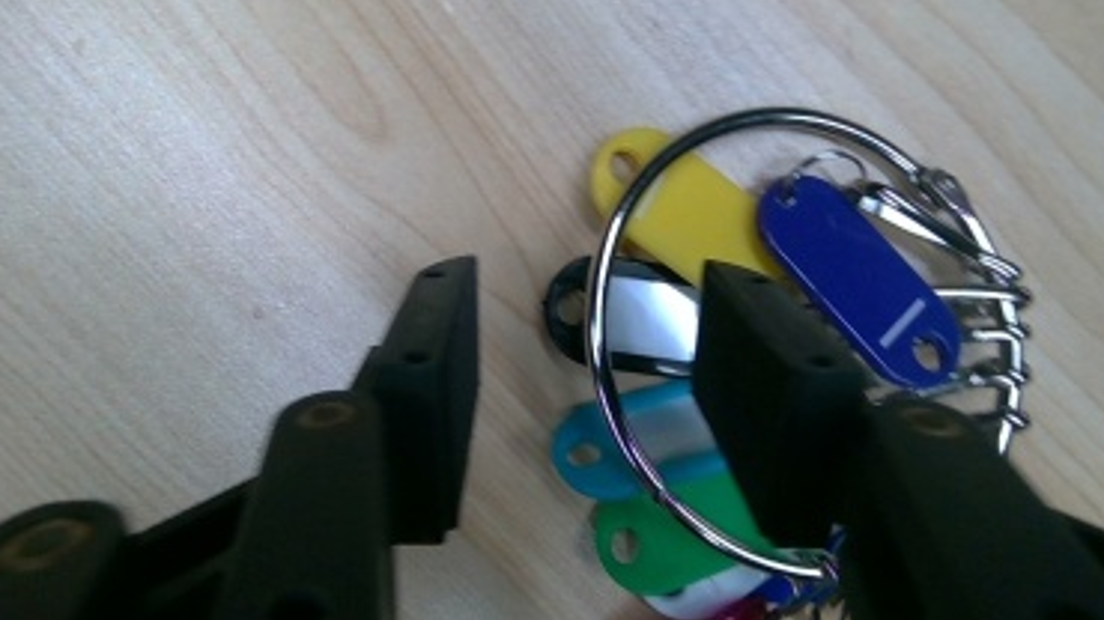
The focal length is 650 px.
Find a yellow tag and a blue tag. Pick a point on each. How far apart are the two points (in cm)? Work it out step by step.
Yellow tag: pixel (693, 222), depth ≈ 12.2 cm
Blue tag: pixel (878, 299), depth ≈ 12.1 cm
Offset across the image ≈ 3.8 cm
Depth offset = 12.2 - 12.1 = 0.1 cm
Distance = √(offset across the image² + depth offset²) = √(3.8² + 0.1²) = 3.8 cm
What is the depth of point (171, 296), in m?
0.121
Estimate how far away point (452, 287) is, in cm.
9.0
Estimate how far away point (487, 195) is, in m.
0.124
